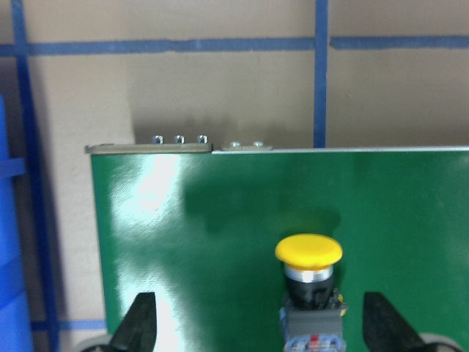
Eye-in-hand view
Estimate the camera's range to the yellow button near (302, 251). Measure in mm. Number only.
219
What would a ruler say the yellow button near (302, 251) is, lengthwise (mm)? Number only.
43
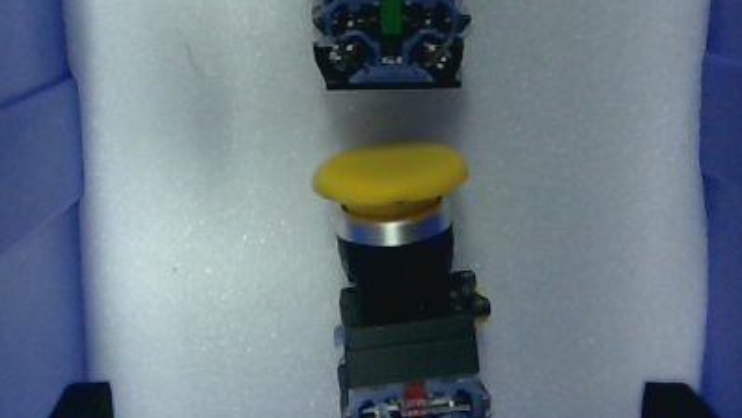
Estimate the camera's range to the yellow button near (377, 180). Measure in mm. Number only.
211
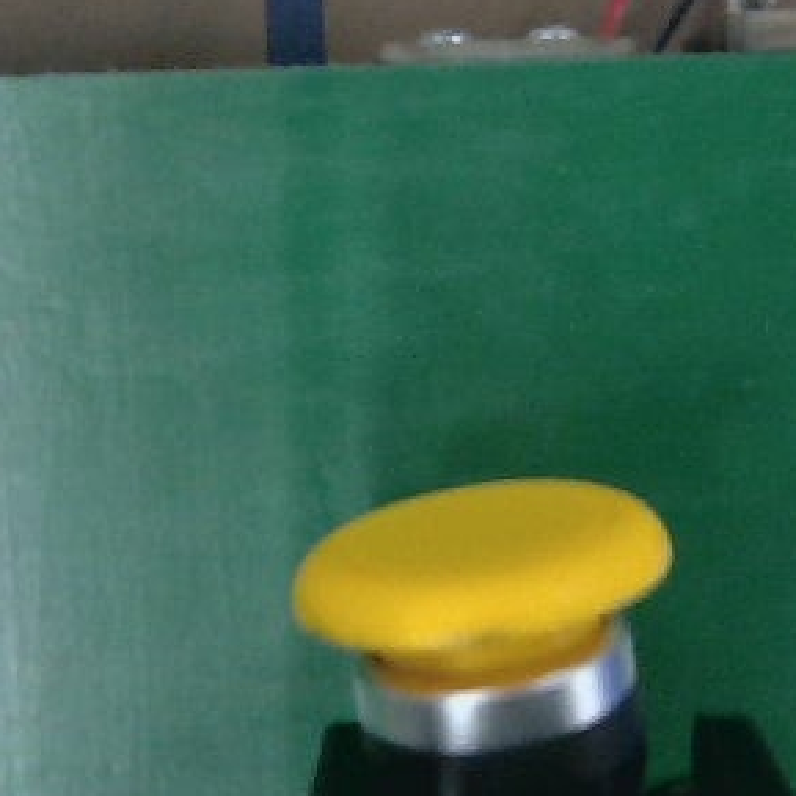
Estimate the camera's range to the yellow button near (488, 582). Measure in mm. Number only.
136
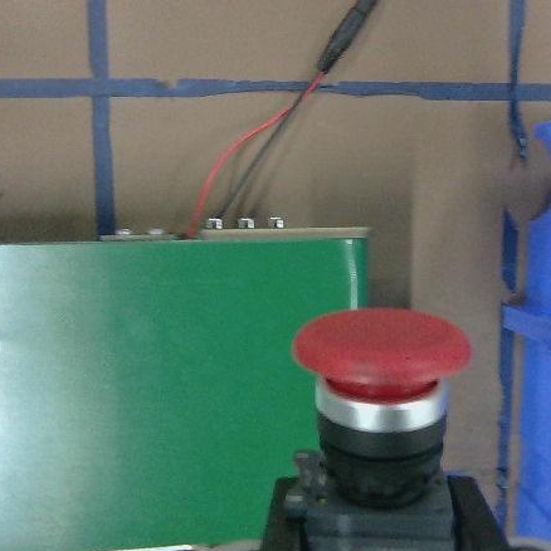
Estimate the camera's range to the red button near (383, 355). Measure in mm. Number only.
129
